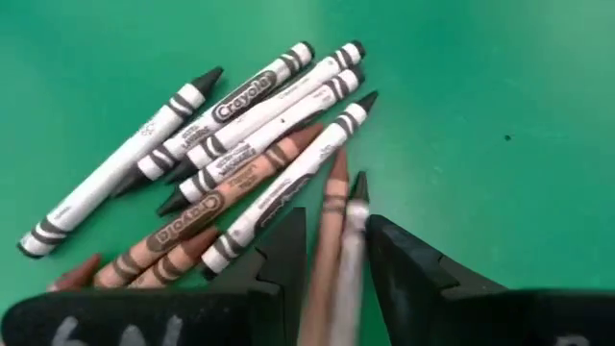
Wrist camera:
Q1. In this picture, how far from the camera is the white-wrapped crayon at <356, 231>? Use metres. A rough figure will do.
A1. Approximately 0.11 m.

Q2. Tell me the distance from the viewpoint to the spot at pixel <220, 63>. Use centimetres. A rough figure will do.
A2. About 13 cm.

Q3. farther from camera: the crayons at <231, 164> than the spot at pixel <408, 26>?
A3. No

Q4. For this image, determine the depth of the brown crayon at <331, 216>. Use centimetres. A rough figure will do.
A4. It's about 11 cm away.

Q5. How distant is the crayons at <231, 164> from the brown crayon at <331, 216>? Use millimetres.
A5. 39 mm or so.

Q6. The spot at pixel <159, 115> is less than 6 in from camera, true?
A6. Yes

